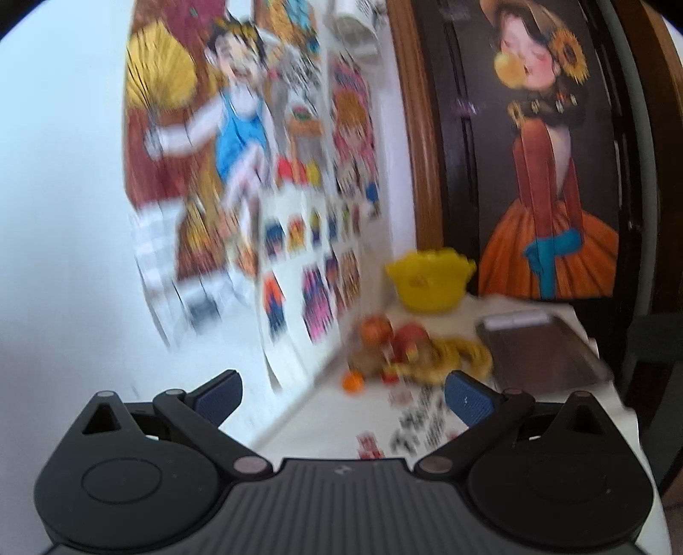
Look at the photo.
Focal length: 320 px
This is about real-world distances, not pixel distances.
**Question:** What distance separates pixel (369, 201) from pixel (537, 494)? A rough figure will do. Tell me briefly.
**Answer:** The Euclidean distance from pixel (369, 201) to pixel (537, 494) measures 713 mm.

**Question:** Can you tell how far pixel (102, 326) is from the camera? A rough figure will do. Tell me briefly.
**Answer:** Looking through the camera, pixel (102, 326) is about 193 mm away.

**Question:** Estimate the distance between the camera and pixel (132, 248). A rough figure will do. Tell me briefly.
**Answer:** Looking through the camera, pixel (132, 248) is about 216 mm away.

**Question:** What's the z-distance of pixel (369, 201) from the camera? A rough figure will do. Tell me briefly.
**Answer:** Looking through the camera, pixel (369, 201) is about 707 mm away.

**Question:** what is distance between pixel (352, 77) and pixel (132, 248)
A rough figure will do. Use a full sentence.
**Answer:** A string stretched from pixel (352, 77) to pixel (132, 248) would measure 617 mm.

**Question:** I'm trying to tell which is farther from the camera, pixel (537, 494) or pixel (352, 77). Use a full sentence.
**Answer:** Depth comparison of pixel (537, 494) and pixel (352, 77): the farther is pixel (352, 77).

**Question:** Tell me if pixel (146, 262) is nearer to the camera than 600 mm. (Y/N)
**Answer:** Y.

